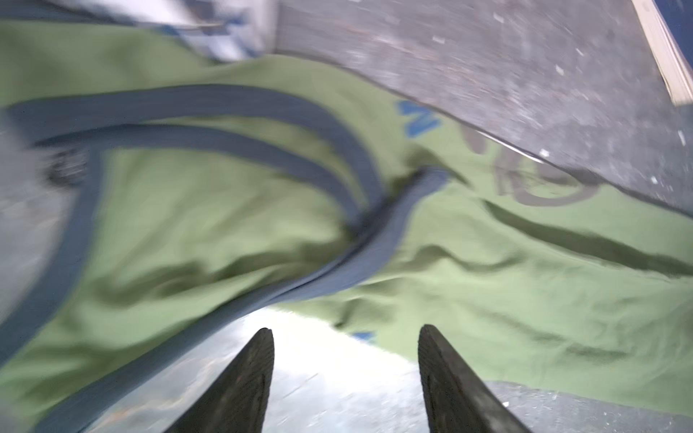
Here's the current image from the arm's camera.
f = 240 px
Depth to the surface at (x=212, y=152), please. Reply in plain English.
The z-distance from the camera to the surface at (x=212, y=152) is 166 millimeters.
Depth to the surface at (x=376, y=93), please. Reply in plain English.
The z-distance from the camera to the surface at (x=376, y=93) is 185 millimeters.
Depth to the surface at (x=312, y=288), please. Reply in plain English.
The z-distance from the camera to the surface at (x=312, y=288) is 177 millimeters.
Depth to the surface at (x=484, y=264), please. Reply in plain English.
The z-distance from the camera to the surface at (x=484, y=264) is 209 millimeters.
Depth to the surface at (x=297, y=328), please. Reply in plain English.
The z-distance from the camera to the surface at (x=297, y=328) is 183 millimeters.
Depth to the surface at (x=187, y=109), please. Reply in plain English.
The z-distance from the camera to the surface at (x=187, y=109) is 162 millimeters.
